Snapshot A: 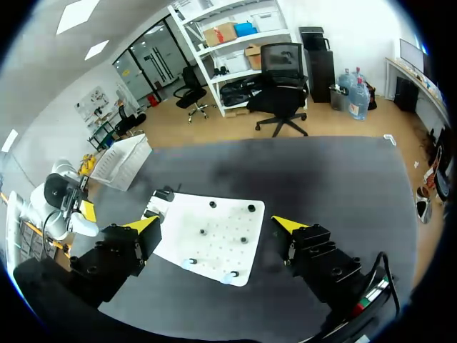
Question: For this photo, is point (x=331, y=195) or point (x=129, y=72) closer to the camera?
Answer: I'd say point (x=331, y=195).

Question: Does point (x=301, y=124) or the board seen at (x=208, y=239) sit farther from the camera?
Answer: The more distant is point (x=301, y=124).

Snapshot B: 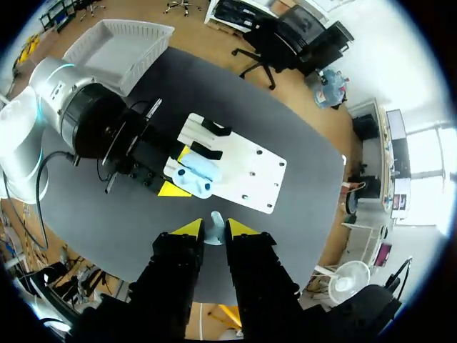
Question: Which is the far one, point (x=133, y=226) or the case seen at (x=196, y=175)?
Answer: The farther one is point (x=133, y=226).

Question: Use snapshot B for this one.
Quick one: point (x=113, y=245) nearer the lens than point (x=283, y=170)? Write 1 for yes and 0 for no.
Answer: 1

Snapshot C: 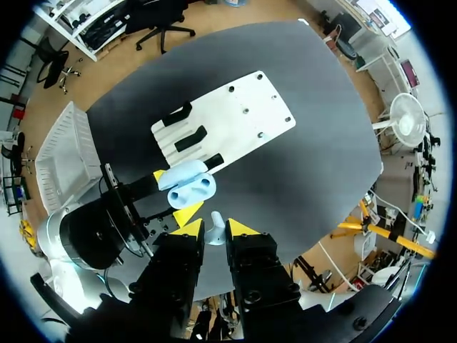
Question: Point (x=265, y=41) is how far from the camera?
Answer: 31.4 cm.

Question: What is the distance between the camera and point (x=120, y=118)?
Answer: It's about 31.0 cm away.

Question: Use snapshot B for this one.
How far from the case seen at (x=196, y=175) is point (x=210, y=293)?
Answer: Close to 38.6 cm.

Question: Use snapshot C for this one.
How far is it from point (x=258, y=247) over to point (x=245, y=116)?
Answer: The distance is about 28.3 cm.

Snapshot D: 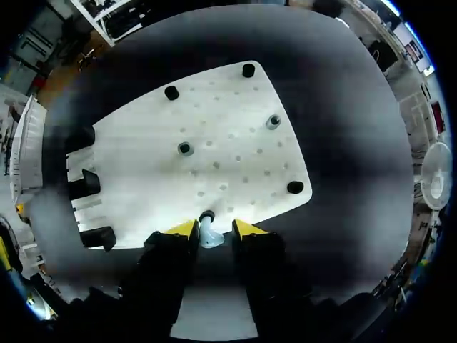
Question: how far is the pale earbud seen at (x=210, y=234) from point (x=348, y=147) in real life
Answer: The distance is about 17.5 cm.

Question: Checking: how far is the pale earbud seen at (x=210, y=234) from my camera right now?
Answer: The depth is 9.3 cm.

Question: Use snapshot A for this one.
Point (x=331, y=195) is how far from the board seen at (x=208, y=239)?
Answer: It's about 24.4 cm.

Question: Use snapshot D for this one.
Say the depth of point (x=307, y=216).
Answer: The camera is 12.7 cm from point (x=307, y=216).

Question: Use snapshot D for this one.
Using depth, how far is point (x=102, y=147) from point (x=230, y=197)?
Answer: Looks like 15.5 cm.

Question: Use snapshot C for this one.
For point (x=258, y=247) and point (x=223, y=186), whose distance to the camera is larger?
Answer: Point (x=223, y=186) is the more distant one.

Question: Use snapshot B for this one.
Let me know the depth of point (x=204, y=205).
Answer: About 34.0 cm.

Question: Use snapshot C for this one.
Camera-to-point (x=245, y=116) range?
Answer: 31.1 cm or so.

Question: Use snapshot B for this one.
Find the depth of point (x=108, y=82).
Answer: I'd say 23.6 cm.

